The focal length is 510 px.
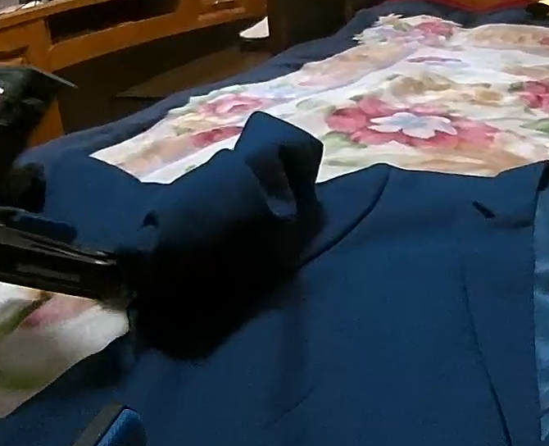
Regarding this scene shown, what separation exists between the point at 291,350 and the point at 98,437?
0.545ft

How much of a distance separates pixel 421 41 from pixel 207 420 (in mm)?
1239

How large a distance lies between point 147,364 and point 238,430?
2.79 inches

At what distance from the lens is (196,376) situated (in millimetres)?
241

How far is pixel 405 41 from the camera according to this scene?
123.1 cm

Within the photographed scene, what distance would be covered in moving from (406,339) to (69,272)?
17.7cm

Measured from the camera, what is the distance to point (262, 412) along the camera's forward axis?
0.711 feet

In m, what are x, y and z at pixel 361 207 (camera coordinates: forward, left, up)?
(0.374, -0.064, 0.012)

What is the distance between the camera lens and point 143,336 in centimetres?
27.8

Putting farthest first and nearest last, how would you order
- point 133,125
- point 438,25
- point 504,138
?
point 438,25, point 133,125, point 504,138

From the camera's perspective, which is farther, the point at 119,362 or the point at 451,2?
the point at 451,2

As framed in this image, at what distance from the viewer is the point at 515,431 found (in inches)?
7.43

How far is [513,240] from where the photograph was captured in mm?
328

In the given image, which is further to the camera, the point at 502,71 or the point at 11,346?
the point at 502,71

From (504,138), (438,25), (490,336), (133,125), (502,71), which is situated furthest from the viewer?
(438,25)

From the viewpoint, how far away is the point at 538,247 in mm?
317

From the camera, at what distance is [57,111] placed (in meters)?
1.20

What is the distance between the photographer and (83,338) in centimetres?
30.1

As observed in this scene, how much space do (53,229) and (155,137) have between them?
0.35 metres

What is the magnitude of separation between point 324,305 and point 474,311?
8.6 cm

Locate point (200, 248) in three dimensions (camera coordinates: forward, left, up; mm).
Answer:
(271, 40, -13)

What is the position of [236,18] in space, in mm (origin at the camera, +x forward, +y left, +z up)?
(1669, 150, 710)

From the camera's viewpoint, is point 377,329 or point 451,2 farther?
point 451,2
